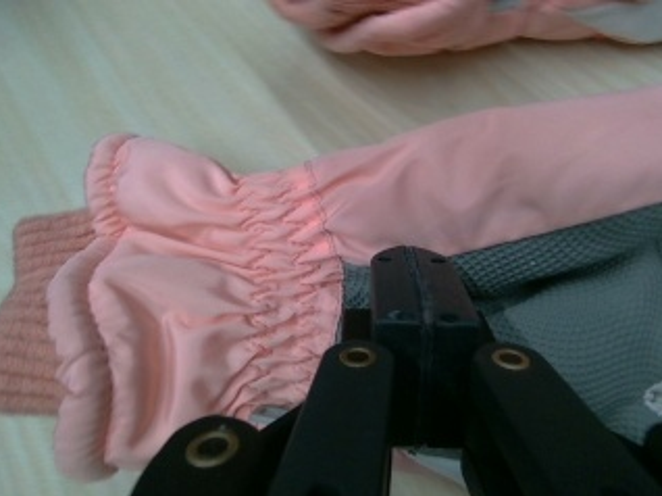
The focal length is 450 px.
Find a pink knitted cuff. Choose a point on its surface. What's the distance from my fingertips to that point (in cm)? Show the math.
Where the fingertips would meet: pixel (397, 276), depth ≈ 11.2 cm
Pink knitted cuff: pixel (17, 388), depth ≈ 13.4 cm
Forward = object depth - fingertip depth = 13.4 - 11.2 = 2.2 cm
Right of the fingertips ≈ -11.1 cm
Down from the fingertips ≈ 3.5 cm
Distance = sqrt(forward^2 + right^2 + down^2) = sqrt(2.2^2 + (-11.1)^2 + 3.5^2) = 11.8 cm
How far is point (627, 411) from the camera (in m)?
0.108
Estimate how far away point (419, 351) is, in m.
0.076
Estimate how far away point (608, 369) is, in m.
0.110
